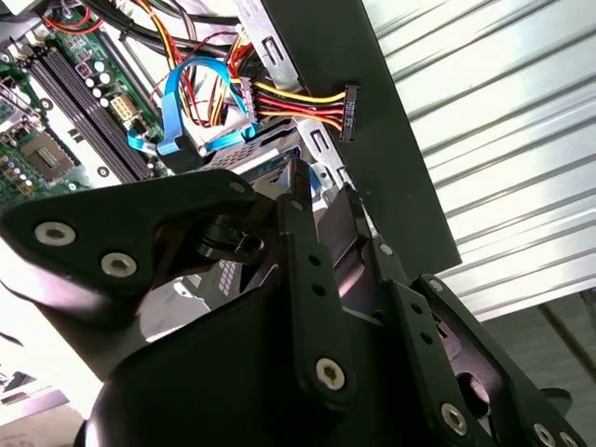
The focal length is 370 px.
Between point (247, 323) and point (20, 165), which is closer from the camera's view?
point (247, 323)

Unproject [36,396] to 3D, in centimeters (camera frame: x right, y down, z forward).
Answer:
(-21.8, 14.6, 30.5)

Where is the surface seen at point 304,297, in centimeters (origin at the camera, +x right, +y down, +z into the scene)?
(0.2, 1.6, 7.8)

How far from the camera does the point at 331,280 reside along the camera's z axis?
8.8 centimetres

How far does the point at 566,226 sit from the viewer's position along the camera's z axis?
40.1 centimetres

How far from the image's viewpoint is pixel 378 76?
6.55 inches

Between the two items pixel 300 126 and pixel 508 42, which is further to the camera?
pixel 508 42

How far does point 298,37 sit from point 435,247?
13.4 centimetres

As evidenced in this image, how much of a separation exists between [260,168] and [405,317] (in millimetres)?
149

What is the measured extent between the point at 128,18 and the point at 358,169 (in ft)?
0.688

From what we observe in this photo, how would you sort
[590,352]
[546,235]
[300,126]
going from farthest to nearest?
[590,352], [546,235], [300,126]

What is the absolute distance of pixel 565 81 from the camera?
32.7 centimetres

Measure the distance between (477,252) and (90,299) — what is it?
0.436 metres

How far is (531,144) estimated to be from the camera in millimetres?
359

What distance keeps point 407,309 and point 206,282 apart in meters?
0.208

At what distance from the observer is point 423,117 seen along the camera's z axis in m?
0.349

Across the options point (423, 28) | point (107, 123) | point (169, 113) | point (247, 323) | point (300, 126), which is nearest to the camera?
point (247, 323)

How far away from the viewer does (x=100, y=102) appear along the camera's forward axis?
12.90 inches

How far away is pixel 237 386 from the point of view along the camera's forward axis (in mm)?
63

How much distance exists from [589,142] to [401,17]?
22.3 centimetres

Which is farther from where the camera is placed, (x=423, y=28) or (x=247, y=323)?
(x=423, y=28)

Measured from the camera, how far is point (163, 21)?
0.999 ft

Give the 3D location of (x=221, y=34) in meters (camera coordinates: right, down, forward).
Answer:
(-0.064, -0.157, 0.307)
